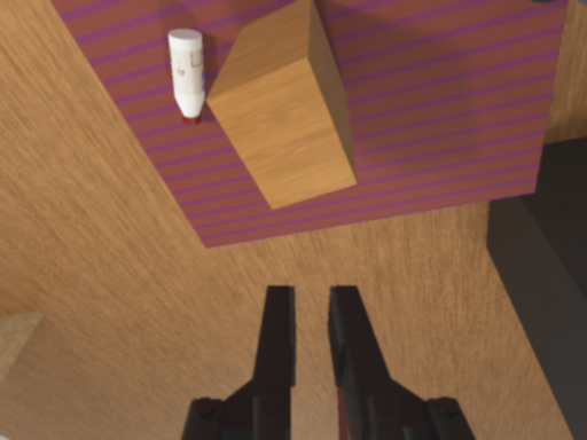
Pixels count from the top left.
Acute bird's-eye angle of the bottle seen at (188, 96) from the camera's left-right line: 84°
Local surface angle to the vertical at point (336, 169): 90°
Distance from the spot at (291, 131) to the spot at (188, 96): 10.5 in
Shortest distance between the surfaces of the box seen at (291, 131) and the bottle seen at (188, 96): 2.2 in
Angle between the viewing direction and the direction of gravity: 42°
